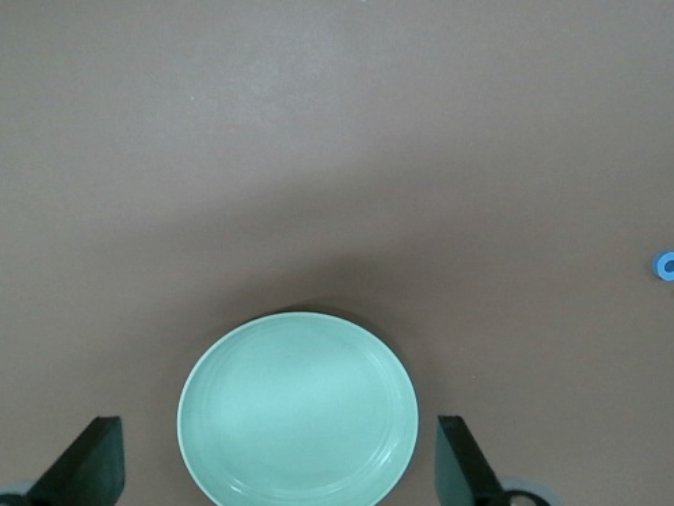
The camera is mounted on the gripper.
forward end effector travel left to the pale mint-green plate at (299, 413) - 27.9 centimetres
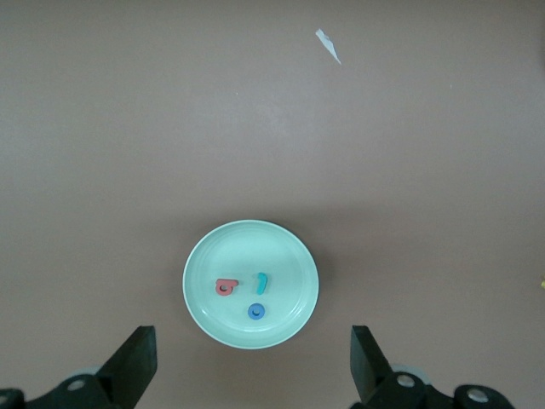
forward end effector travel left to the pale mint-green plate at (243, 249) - 32.7 centimetres
